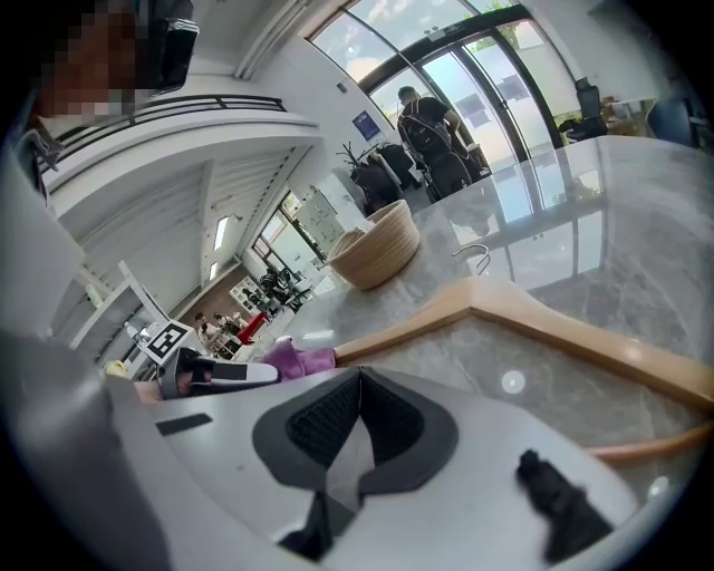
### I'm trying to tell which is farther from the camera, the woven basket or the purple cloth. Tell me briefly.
Looks like the woven basket.

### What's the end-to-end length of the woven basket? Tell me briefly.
That's around 16.7 cm.

